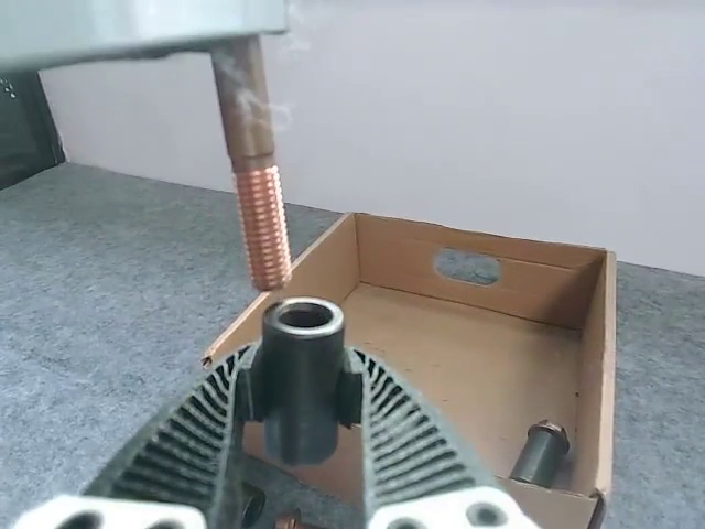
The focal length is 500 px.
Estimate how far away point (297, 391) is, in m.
0.110
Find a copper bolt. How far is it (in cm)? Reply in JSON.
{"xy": [266, 245], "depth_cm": 9.9}
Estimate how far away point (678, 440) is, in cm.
26.7
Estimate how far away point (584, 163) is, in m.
0.398
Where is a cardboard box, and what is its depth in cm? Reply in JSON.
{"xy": [512, 353], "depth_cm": 33.1}
